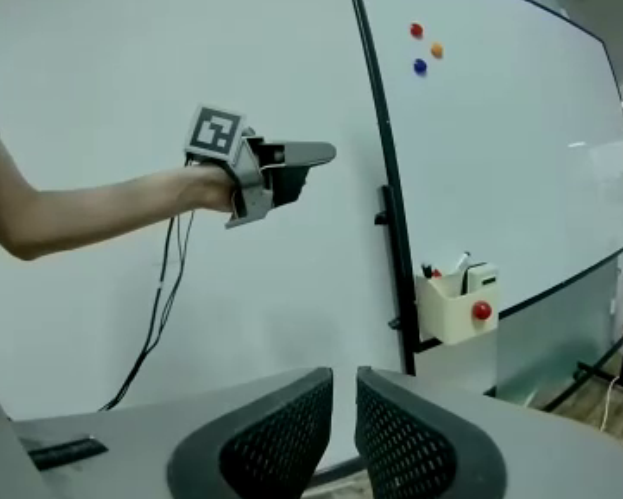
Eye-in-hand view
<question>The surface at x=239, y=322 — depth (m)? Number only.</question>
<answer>0.841</answer>
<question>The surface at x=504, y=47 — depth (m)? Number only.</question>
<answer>0.418</answer>
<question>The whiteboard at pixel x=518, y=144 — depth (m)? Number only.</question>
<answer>0.443</answer>
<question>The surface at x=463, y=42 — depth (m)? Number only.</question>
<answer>0.407</answer>
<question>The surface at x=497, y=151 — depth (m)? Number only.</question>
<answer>0.437</answer>
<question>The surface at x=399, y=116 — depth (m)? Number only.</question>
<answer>0.406</answer>
